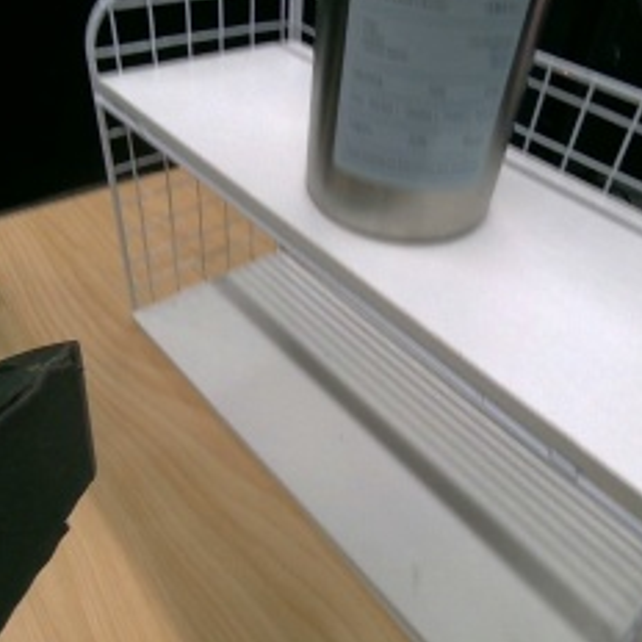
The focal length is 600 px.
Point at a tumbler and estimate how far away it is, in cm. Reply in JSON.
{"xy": [424, 92], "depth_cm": 21.4}
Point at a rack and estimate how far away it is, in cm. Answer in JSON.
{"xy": [604, 327], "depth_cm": 23.1}
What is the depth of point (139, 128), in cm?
34.5
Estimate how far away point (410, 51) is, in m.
0.206
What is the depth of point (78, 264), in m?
0.544
